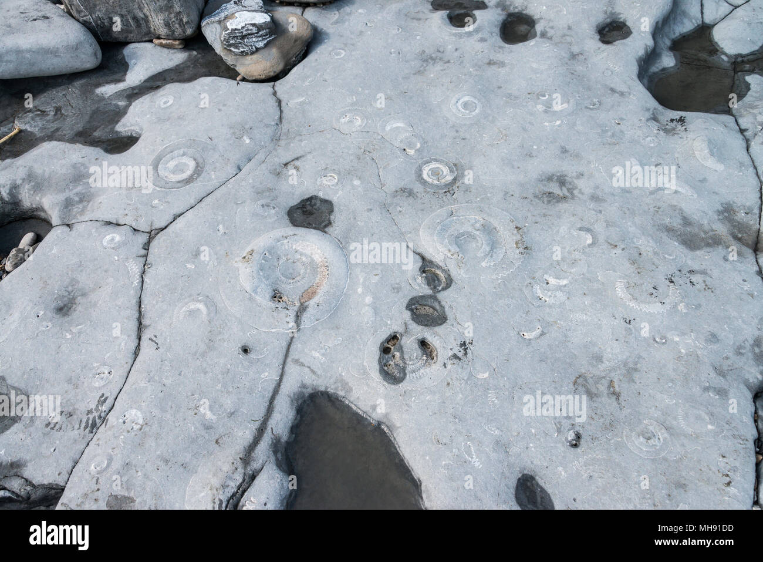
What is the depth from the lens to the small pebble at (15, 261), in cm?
385.2
